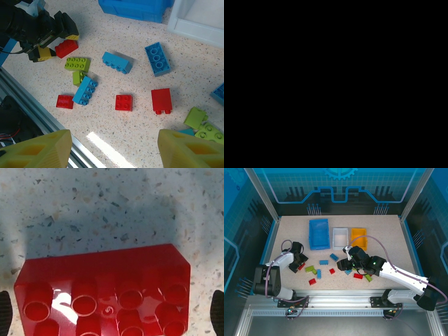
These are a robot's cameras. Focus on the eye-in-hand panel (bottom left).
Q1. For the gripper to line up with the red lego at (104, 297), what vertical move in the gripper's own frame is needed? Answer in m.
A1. up 0.007

